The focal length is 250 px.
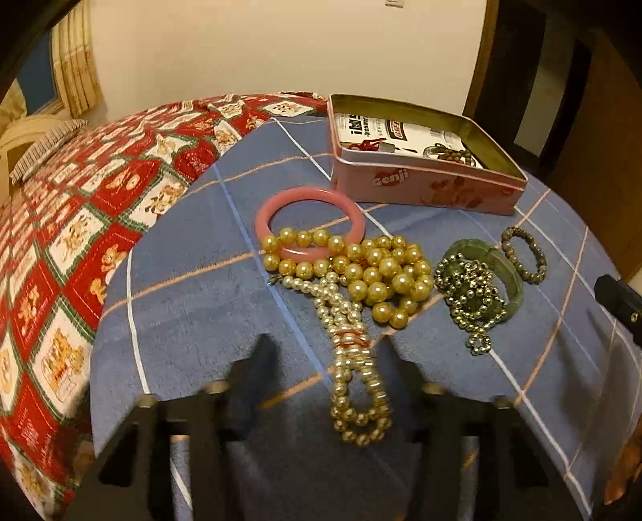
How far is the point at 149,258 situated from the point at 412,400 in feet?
0.58

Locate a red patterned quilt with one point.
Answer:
[81, 224]

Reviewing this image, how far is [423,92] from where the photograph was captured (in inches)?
36.37

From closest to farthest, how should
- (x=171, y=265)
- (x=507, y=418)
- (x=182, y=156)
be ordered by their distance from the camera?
(x=507, y=418)
(x=171, y=265)
(x=182, y=156)

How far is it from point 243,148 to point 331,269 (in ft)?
0.58

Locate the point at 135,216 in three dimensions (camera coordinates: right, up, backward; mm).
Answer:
(-187, 60, -187)

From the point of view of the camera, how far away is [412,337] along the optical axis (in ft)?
0.42

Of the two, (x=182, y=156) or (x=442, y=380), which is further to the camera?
(x=182, y=156)

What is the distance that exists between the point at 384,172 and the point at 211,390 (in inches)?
6.89

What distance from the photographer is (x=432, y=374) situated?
11.5cm

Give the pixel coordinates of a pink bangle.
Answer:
(308, 196)

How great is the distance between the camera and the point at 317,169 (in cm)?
21.5

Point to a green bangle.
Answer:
(511, 276)

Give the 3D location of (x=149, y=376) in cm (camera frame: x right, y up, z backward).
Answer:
(-9.2, -5.3, -9.9)

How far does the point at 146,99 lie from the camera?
4.082 ft

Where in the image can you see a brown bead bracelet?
[519,231]

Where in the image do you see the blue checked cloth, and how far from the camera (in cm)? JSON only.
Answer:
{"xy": [192, 288], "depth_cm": 13.4}

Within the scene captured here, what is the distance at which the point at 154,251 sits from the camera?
0.15 metres

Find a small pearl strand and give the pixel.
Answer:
(353, 360)

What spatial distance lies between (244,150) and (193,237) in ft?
0.40

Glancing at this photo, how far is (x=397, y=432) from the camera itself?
0.10 metres

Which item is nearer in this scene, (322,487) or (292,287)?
(322,487)

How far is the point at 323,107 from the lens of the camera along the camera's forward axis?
402 millimetres
